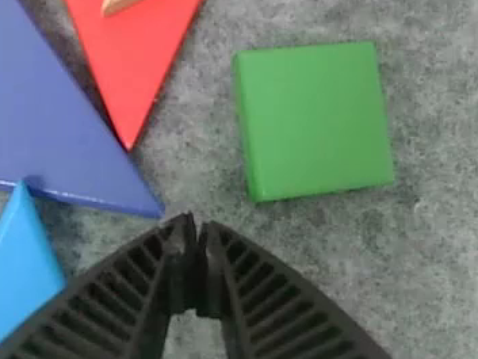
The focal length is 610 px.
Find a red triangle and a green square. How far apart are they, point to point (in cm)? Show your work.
Red triangle: at (137, 35), depth ~ 14.0 cm
Green square: at (312, 118), depth ~ 13.9 cm
Offset in the image plane ~ 4.4 cm
Depth offset = 14.0 - 13.9 = 0.1 cm
Straight-line distance = sqrt(offset in the image plane**2 + depth offset**2) = sqrt(4.4**2 + 0.1**2) = 4.4 cm
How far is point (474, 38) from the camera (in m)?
0.161
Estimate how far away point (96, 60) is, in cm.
13.7
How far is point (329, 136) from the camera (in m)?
0.139
